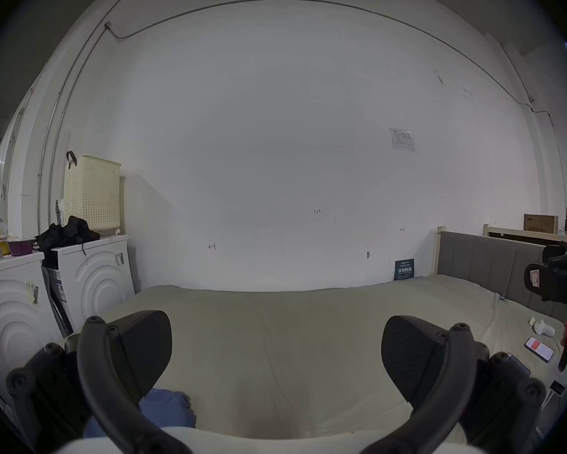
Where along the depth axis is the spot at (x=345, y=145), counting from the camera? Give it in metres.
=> Roughly 1.108 m.
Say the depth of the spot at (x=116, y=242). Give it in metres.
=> Approximately 0.871 m.
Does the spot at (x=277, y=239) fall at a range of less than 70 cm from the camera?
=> no
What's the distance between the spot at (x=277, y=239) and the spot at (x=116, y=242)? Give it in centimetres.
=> That's roughly 102.4 cm.
